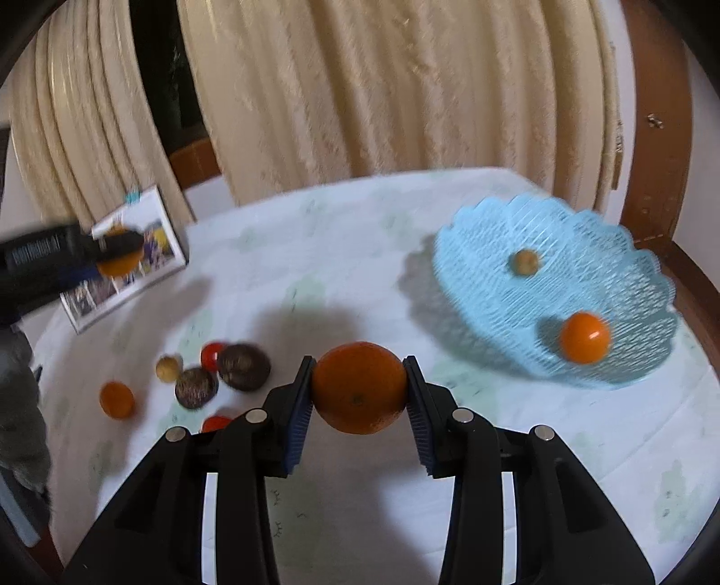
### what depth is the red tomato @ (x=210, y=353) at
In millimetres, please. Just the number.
206

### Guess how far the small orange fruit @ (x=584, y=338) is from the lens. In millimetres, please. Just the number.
139

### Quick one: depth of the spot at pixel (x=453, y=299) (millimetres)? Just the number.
156

